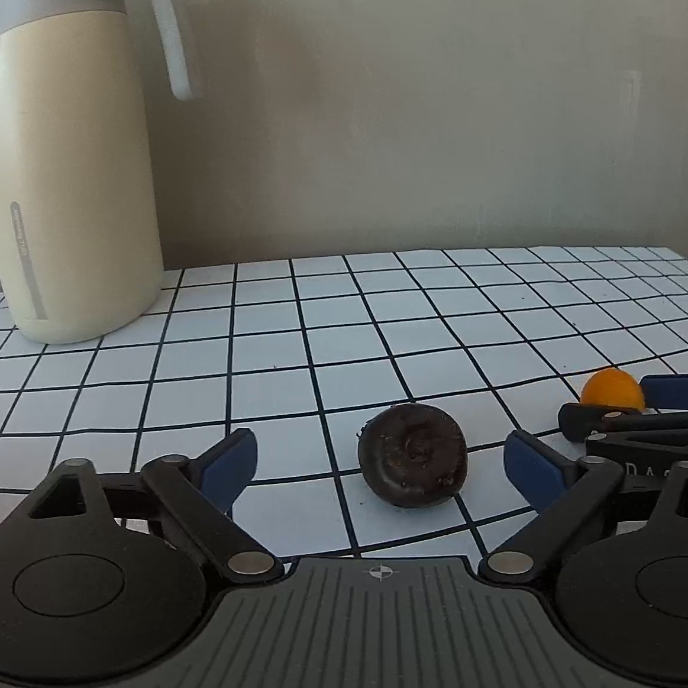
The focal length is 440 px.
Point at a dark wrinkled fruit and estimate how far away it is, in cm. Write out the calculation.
Pixel: (411, 452)
Endpoints: (357, 455), (467, 455)
Span in pixels = 467 - 357 = 110 px
Actual span: about 4.3 cm
Depth = focal length * actual span / span in pixels = 440 * 4.3 / 110 = 17.2 cm
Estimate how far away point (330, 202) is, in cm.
39.6
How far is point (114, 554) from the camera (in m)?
0.06
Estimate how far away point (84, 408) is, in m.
0.20
